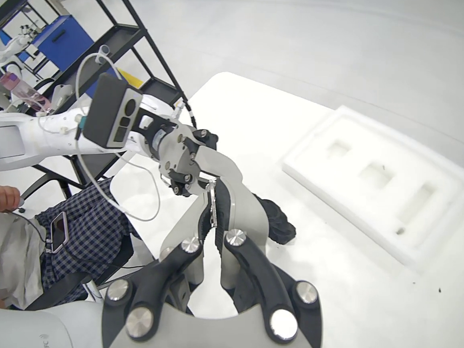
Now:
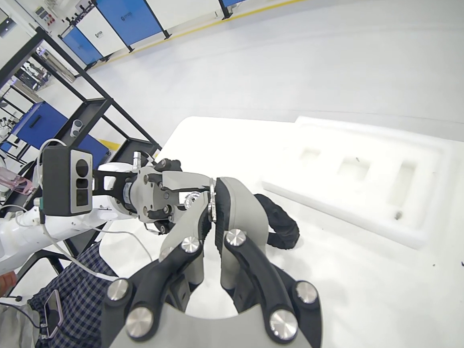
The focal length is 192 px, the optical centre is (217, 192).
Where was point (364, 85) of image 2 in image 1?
[413, 85]
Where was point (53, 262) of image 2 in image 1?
[62, 186]
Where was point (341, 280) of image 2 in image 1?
[327, 271]
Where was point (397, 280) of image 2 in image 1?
[376, 286]
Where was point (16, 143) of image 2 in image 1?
[34, 55]
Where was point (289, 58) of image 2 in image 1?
[345, 30]
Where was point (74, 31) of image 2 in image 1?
out of view
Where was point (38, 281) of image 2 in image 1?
[43, 198]
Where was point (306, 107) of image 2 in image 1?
[346, 91]
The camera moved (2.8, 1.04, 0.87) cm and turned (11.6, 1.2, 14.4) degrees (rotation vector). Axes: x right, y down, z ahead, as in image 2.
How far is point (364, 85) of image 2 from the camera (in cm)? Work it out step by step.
In image 1: (413, 85)
Lens distortion: too large to triangulate
Depth by eye ≈ 119.2 cm
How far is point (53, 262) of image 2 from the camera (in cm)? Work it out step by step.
In image 1: (62, 186)
Lens distortion: too large to triangulate
Depth by eye ≈ 81.3 cm
